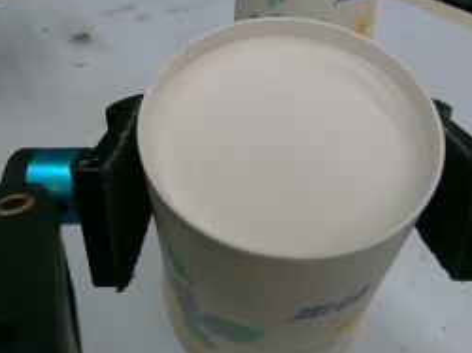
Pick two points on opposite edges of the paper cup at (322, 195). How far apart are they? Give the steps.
Real span ≈ 5.3 cm
Endpoints: (151, 195), (429, 195)
Span in pixels = 429 - 151 = 278 px
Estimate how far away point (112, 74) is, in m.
0.396
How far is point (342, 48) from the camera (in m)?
0.103
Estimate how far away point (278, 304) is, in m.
0.079
